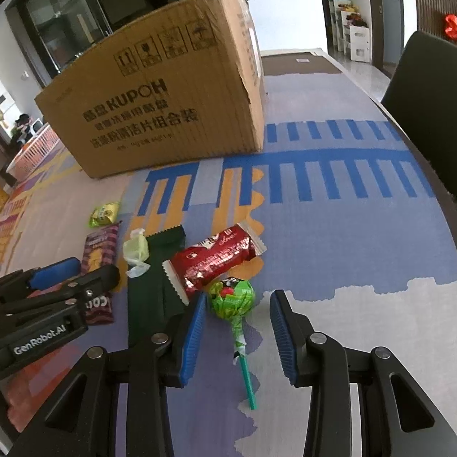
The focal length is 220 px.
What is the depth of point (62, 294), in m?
0.097
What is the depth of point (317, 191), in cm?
16.2
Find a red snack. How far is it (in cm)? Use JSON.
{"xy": [191, 268], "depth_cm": 12.4}
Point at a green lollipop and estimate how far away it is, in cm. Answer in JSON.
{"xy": [231, 294], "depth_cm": 11.2}
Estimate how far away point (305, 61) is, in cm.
34.4
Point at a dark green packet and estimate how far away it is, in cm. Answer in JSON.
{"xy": [153, 301], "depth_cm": 13.1}
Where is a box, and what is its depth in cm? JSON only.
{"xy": [172, 87], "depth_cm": 13.9}
